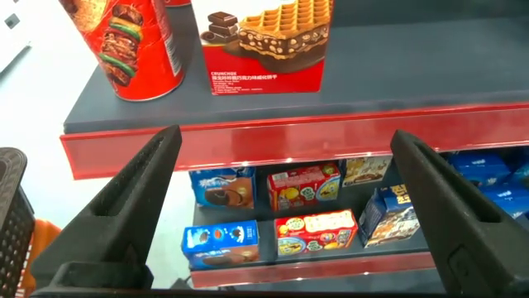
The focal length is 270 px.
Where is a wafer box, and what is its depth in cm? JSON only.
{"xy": [263, 36], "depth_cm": 20.5}
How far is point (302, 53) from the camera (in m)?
0.216
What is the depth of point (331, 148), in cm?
24.1
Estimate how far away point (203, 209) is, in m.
0.629
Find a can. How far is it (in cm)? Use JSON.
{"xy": [124, 27], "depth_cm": 20.3}
